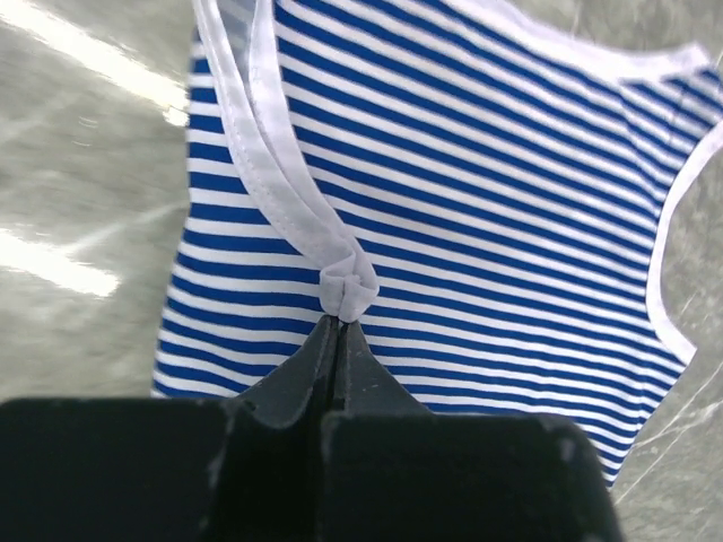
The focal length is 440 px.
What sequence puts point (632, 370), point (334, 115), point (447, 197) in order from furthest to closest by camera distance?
point (632, 370), point (447, 197), point (334, 115)

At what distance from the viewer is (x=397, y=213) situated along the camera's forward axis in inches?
7.92

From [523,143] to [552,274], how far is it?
73mm

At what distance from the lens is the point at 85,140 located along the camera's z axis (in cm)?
15.7

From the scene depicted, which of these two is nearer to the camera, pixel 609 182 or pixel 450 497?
pixel 450 497

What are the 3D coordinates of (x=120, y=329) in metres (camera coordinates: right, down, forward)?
(-0.098, 0.023, 0.179)

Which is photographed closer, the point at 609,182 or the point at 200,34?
the point at 200,34

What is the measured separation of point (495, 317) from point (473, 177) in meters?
0.075

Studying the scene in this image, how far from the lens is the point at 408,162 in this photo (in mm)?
196

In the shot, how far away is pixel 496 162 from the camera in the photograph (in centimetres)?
21.0

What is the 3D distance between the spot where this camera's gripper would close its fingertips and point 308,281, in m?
0.048

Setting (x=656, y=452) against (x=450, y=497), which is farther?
(x=656, y=452)

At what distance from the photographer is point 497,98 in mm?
202

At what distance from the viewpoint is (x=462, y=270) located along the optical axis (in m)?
0.220

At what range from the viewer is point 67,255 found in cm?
16.5

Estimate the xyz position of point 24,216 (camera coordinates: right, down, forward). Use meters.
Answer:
(-0.121, -0.021, 0.157)

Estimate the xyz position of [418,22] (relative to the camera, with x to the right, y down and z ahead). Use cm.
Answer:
(2.4, -10.4, 18.2)

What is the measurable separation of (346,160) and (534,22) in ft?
0.357

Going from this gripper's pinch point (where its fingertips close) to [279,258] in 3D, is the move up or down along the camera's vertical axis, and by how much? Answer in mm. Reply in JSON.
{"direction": "up", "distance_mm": 24}

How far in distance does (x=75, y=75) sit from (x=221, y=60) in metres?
0.050

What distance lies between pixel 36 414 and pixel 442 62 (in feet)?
0.642

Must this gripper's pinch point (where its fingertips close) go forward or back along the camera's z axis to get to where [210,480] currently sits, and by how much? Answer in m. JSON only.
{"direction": "back", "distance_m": 0.116}

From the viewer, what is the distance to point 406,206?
0.201 m

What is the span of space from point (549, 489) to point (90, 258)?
0.181 m

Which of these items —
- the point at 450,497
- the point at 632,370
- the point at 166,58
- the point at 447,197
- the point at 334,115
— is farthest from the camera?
the point at 632,370

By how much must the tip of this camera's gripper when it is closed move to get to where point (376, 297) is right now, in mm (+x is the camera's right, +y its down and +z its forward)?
(14, -7, 59)

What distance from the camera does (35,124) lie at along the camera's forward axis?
15.1 centimetres
